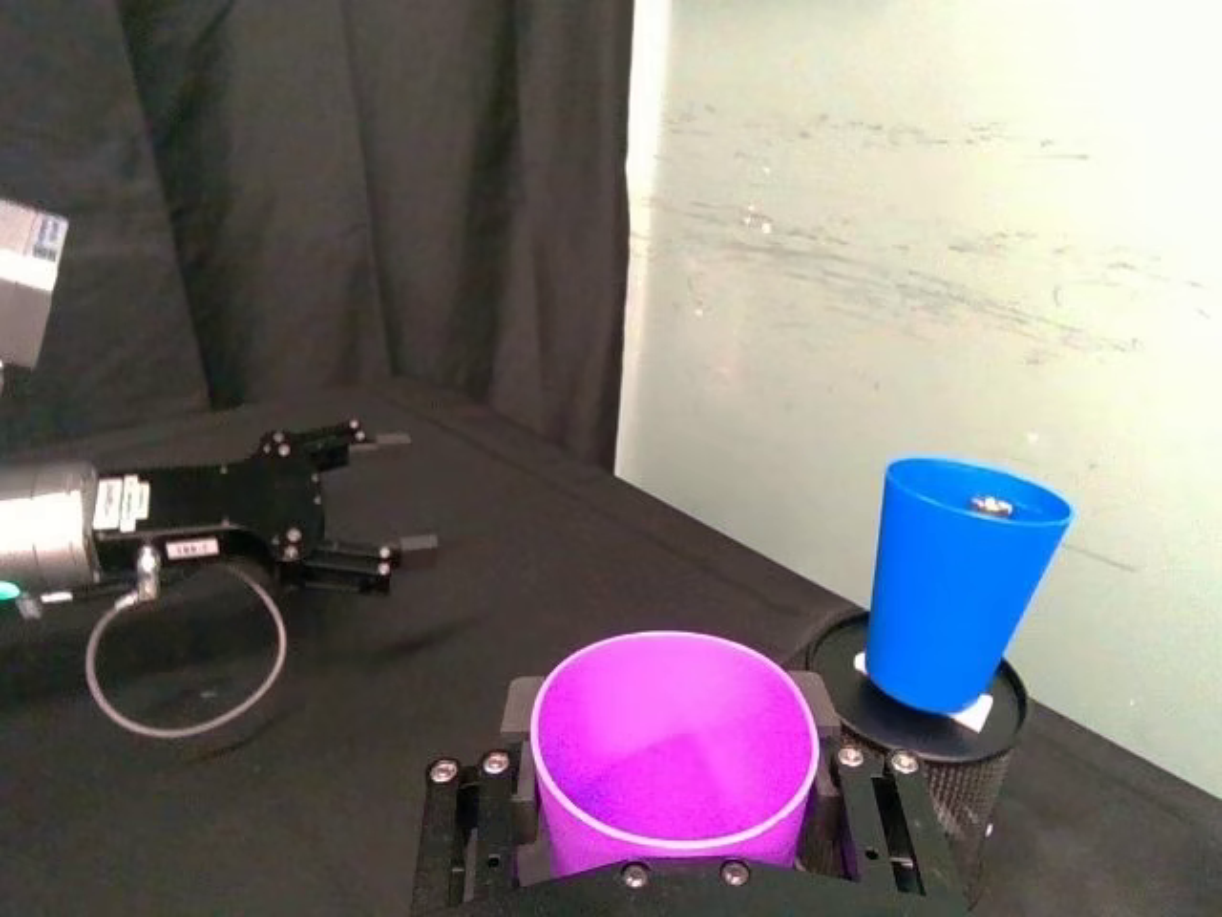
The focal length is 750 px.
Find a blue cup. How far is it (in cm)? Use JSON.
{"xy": [969, 533], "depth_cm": 24.5}
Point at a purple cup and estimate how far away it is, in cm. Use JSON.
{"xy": [673, 740], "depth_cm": 16.5}
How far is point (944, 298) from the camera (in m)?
0.701
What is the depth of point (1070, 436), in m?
0.652
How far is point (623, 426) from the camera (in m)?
1.083
